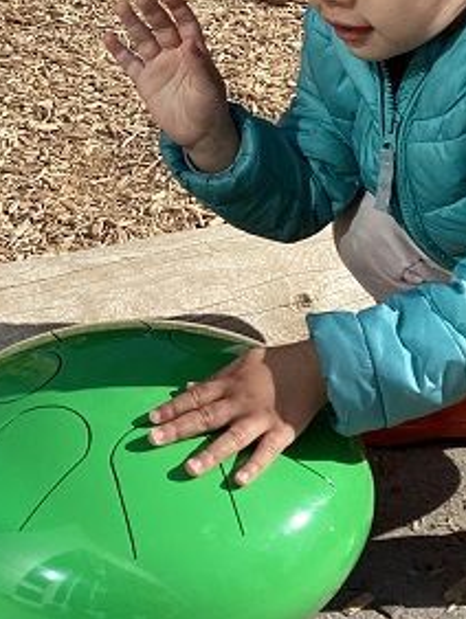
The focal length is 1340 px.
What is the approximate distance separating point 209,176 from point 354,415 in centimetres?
57

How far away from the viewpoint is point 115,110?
3.98 meters

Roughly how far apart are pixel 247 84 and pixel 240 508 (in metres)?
2.62

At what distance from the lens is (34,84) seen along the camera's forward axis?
4.09 m

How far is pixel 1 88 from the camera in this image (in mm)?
4044

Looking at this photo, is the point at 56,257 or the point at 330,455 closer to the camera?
the point at 330,455

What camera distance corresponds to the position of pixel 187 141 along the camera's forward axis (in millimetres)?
2207

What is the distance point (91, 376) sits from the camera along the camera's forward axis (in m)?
1.94

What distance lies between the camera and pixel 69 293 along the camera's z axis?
8.97 feet

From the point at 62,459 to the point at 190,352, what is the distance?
0.31 m

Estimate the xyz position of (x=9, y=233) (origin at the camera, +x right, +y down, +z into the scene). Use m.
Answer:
(-0.55, -0.19, 3.30)

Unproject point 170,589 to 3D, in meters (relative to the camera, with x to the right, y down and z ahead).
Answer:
(-0.08, 0.35, 1.72)

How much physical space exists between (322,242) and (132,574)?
1355mm

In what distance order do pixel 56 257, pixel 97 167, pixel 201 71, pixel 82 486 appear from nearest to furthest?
pixel 82 486
pixel 201 71
pixel 56 257
pixel 97 167

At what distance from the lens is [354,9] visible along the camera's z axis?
71.5 inches

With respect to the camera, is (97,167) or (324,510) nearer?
(324,510)

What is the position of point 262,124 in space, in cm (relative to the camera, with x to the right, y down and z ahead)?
(5, -32, 230)

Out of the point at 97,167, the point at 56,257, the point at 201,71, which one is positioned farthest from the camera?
the point at 97,167

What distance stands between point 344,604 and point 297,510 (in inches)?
21.1

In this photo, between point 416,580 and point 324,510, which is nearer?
point 324,510

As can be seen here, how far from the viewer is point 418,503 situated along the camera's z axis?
257 cm

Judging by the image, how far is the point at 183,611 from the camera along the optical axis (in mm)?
1728

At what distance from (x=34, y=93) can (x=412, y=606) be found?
2262 mm
